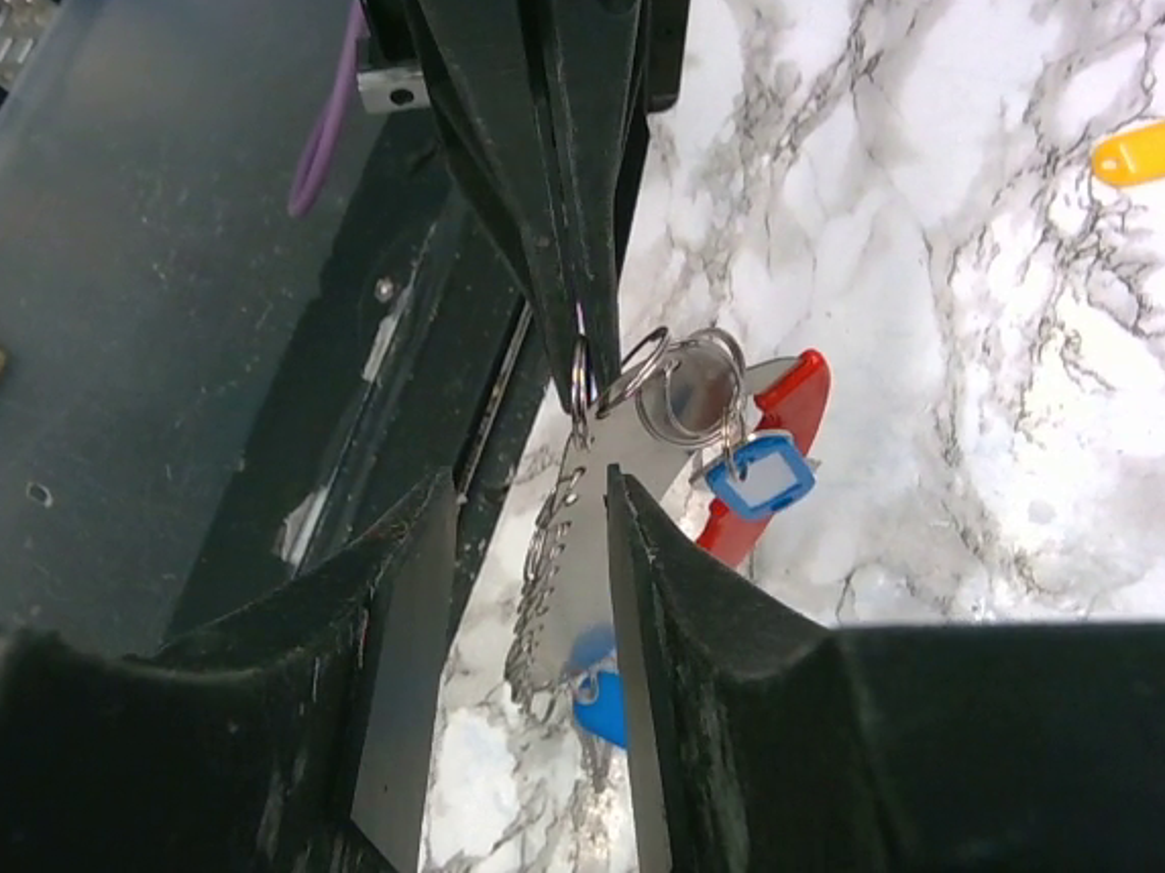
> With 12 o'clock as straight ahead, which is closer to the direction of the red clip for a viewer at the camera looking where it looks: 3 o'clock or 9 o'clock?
3 o'clock.
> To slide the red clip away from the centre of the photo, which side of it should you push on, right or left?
Left.
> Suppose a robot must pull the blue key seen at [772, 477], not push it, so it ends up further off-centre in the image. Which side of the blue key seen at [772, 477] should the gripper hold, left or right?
Right.
